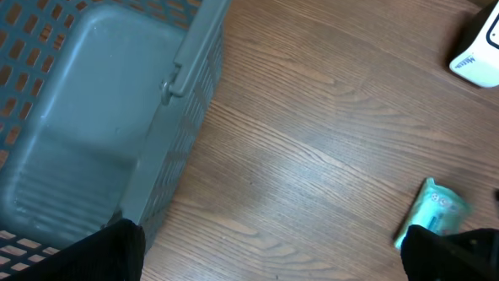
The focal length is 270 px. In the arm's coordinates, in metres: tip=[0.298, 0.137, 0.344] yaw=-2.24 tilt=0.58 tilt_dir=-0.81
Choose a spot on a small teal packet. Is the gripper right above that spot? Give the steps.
Small teal packet: at (439, 212)
Spot straight below the gripper: (250, 186)
Error right in the image ≈ 0.305 m
Error up in the image ≈ -0.039 m
Image right, in the arm's axes = (cos(yaw), sin(yaw)) = (cos(-2.24), sin(-2.24)) = (-0.620, -0.784)
Image up, in the arm's axes = (-sin(yaw), cos(yaw)) = (0.784, -0.620)
Move = error right × image right + error up × image up = 0.305 × (-0.620, -0.784) + (-0.039) × (0.784, -0.620) = (-0.220, -0.215) m
Target = tip + move = (0.298, 0.137) + (-0.220, -0.215) = (0.078, -0.078) m
Length of the move = √((-0.220)² + (-0.215)²) = 0.308 m
Lined up (within 0.02 m)? 0.308 ≥ 0.02, so no
